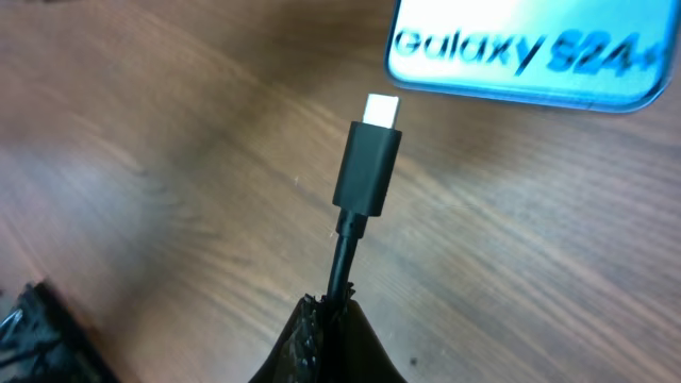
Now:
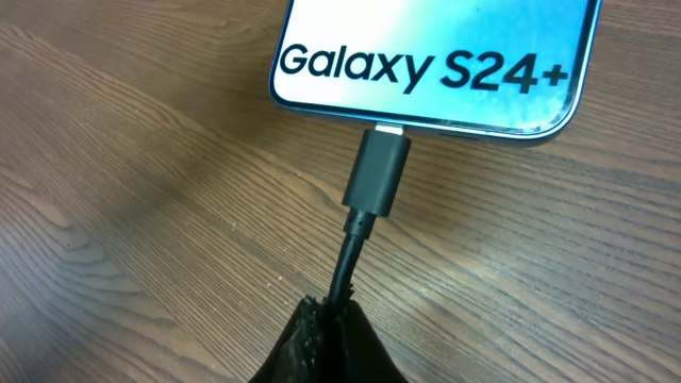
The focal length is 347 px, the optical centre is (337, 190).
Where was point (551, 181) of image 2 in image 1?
[610, 154]
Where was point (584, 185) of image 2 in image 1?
[643, 160]
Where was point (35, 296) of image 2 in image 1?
[126, 231]
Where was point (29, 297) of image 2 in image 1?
[121, 232]
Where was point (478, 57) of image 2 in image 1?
moved
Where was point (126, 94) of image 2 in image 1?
[177, 40]
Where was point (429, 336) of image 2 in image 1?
[475, 287]
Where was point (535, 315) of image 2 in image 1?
[574, 277]
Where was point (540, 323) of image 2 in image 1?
[577, 284]
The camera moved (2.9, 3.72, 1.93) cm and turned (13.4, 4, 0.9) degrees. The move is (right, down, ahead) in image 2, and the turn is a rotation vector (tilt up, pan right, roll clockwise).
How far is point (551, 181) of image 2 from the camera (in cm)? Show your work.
Same point in image 1: (610, 154)
Lens distortion: small
Without the rotation = (610, 154) rotated by (-13.4, -4, -0.9) degrees = (573, 231)
Disparity in y = 231 - 181 = 50 px
Pixels from centre = 231 - 190 = 41 px
Depth = (focal length · move down - pixels from centre · move ahead) / disparity = (347 · 3.72 - 41 · 1.93) / 50 = (1290.84 - 79.13) / 50 = 1211.71 / 50 = 24.2 cm
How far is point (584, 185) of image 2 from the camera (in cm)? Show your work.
Same point in image 1: (643, 160)
Lens distortion: small
Without the rotation = (643, 160) rotated by (-13.4, -4, -0.9) degrees = (604, 237)
Disparity in y = 237 - 185 = 52 px
Pixels from centre = 237 - 190 = 47 px
Depth = (focal length · move down - pixels from centre · move ahead) / disparity = (347 · 3.72 - 47 · 1.93) / 52 = (1290.84 - 90.71) / 52 = 1200.13 / 52 = 23.1 cm
